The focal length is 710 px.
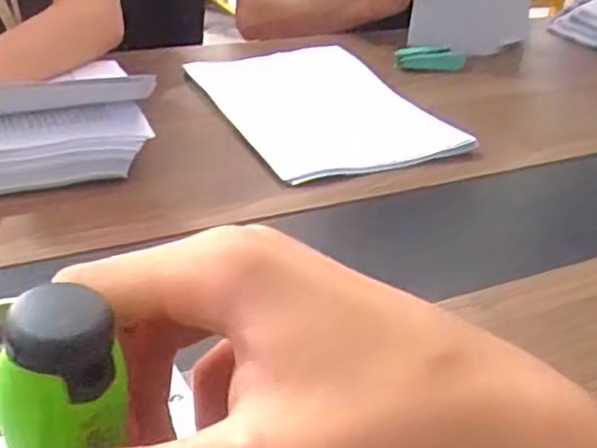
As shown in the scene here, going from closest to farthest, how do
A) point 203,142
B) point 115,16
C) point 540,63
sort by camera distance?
point 203,142 < point 115,16 < point 540,63

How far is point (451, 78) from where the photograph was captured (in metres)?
1.013

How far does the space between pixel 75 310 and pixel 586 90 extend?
129.4 centimetres

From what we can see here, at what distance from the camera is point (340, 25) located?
44.39 inches

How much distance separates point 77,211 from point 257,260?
1.481 ft

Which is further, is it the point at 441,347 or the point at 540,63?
the point at 540,63

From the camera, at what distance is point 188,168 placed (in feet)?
2.158

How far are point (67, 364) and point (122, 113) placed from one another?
538 millimetres

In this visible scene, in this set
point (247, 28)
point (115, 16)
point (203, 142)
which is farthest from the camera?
point (247, 28)

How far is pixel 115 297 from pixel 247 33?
1.089 meters

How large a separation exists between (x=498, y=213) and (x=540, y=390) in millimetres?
723

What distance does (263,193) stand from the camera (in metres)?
0.636

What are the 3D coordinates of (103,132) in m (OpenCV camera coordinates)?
(-0.176, -0.082, 0.642)

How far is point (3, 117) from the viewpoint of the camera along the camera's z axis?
0.632m

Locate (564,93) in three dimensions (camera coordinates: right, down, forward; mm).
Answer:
(492, -241, 1318)

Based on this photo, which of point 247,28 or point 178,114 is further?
point 247,28

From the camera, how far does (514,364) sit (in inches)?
6.83

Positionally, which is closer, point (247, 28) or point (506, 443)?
point (506, 443)

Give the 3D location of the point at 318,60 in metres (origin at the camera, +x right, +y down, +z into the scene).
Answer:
(0.026, -0.212, 0.923)

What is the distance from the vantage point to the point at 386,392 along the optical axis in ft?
0.535

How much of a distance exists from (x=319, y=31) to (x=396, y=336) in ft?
3.401

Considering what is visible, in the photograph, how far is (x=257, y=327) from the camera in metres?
0.167

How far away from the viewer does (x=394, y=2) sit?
1.072 m
